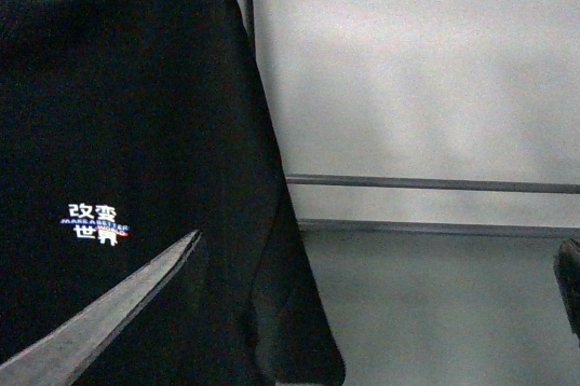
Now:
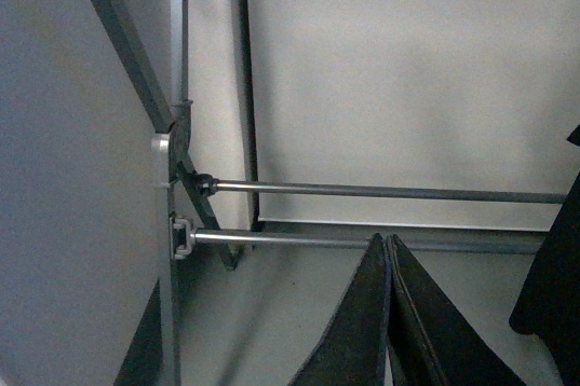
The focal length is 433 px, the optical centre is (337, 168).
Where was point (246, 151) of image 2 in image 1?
hidden
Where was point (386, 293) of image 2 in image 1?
on the gripper
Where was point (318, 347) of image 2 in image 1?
on the gripper
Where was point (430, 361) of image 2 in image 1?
on the gripper
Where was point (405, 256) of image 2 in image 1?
on the gripper
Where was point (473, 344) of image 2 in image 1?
on the gripper
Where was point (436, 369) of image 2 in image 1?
on the gripper
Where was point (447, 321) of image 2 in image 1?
on the gripper
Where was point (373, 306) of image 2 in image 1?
on the gripper
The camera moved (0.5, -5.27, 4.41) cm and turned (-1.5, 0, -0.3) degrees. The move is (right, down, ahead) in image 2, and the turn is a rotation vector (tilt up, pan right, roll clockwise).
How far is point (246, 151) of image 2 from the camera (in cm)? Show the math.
In image 1: hidden, so can't triangulate
Estimated depth ≈ 141.2 cm
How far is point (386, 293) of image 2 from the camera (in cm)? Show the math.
In image 1: it moves with the camera, so can't triangulate
Estimated depth ≈ 7.8 cm
